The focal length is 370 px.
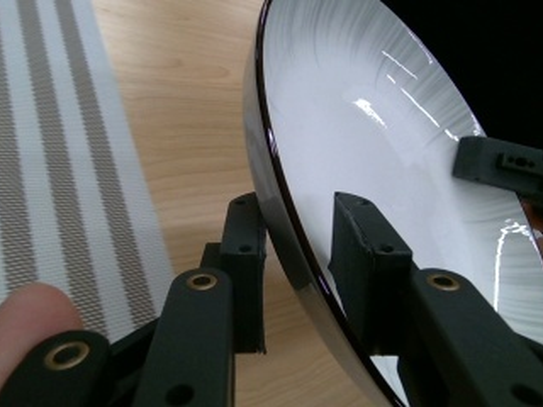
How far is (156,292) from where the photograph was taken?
0.598ft

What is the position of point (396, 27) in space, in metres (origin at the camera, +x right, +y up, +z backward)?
(0.068, 0.096, -0.200)

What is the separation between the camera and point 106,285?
172mm

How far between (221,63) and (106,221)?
0.185 meters

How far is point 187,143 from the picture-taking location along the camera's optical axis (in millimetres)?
246

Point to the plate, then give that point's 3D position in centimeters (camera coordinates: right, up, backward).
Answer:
[365,144], at (4.7, 2.9, -18.5)

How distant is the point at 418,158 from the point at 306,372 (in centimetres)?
13.2

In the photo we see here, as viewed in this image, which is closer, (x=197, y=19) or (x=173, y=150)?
(x=173, y=150)

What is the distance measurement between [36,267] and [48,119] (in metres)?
0.087

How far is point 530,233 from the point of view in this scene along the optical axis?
0.194m

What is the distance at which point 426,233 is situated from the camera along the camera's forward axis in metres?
0.184

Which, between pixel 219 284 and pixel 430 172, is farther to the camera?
pixel 430 172

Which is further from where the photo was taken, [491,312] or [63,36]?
[63,36]

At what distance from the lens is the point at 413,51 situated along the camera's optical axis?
0.207m

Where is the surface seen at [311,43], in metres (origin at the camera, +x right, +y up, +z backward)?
(0.019, 0.075, -0.172)

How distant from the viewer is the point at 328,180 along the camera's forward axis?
16.1cm

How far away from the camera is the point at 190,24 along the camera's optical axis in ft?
1.058

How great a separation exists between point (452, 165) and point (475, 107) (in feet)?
0.143
